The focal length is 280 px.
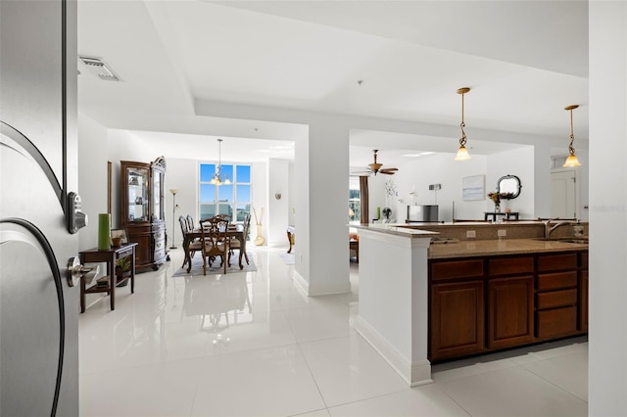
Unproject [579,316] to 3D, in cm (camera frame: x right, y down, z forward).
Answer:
(238, 97, 247)

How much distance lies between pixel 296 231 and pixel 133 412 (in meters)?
3.06

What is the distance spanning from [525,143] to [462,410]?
523cm

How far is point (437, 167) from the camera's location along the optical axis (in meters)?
7.96

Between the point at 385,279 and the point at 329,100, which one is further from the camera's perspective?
the point at 329,100

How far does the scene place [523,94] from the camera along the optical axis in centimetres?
342

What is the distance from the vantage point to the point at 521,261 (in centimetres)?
225

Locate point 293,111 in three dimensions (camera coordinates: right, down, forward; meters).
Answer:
(-0.27, -1.33, 3.78)

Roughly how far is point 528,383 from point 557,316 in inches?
32.2

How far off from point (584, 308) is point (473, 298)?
4.11 ft

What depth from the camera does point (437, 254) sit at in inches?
80.0

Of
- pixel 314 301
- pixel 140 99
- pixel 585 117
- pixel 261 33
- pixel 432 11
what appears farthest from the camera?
pixel 585 117

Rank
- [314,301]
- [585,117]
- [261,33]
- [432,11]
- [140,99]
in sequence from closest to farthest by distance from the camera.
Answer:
[432,11] → [261,33] → [140,99] → [314,301] → [585,117]

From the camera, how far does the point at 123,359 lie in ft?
7.23

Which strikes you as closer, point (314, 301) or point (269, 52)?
point (269, 52)

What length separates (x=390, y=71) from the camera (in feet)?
9.26

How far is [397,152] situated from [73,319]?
7.32m

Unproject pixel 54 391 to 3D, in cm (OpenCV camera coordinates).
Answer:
(-68, 48, 72)

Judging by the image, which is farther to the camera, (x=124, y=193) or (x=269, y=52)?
(x=124, y=193)

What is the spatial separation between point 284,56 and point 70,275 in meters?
2.38

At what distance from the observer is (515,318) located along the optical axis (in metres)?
2.25

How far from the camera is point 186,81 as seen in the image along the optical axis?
2895 mm

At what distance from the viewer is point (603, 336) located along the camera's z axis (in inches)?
41.2
